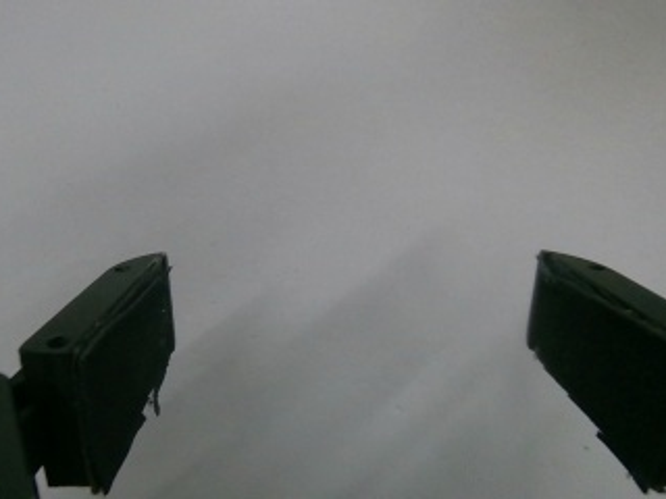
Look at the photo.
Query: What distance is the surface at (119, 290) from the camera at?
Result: ~3 inches
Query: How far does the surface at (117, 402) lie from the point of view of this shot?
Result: ~3 inches
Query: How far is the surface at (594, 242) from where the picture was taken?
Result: ~6 inches
